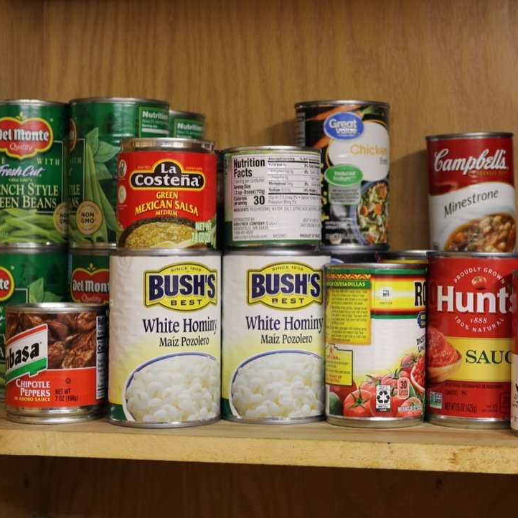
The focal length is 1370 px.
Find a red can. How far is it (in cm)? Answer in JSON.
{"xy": [470, 336], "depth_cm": 89.5}
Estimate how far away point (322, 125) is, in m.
0.974
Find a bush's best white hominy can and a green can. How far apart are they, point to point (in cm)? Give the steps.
Bush's best white hominy can: at (164, 338), depth ≈ 88.7 cm
Green can: at (5, 290), depth ≈ 97.5 cm
Gap across the image ≈ 12.8 cm
Depth gap = 97.5 - 88.7 = 8.8 cm
Total distance = sqrt(gap across the image^2 + depth gap^2) = sqrt(12.8^2 + 8.8^2) = 15.5 cm
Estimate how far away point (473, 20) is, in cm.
105.9
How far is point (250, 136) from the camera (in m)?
1.090
